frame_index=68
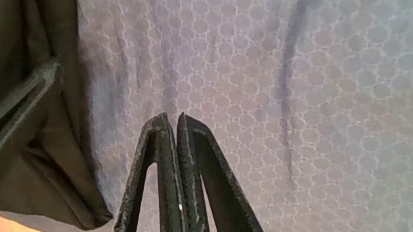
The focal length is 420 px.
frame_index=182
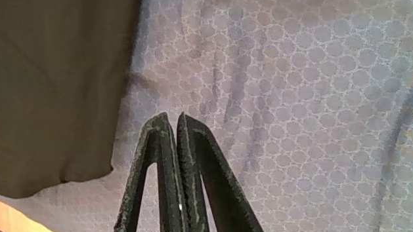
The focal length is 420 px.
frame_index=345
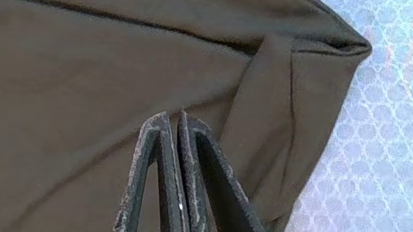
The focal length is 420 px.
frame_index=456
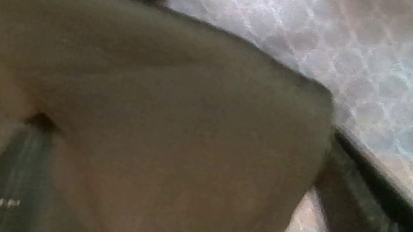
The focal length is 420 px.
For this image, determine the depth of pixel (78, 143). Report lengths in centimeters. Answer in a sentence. It's 12.0 cm away.
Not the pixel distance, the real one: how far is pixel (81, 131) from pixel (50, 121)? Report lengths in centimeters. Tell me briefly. Just about 1.0 cm.
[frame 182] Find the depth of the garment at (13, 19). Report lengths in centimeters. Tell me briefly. Looks like 24.5 cm.
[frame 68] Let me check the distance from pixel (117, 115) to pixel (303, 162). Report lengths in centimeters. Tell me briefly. Close to 10.8 cm.
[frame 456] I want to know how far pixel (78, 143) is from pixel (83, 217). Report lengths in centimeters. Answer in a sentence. It comes to 3.3 cm.
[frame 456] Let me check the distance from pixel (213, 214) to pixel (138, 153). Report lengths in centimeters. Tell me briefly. approx 2.9 cm
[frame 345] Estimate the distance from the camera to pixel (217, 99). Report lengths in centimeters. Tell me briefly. 19.4 cm, roughly.
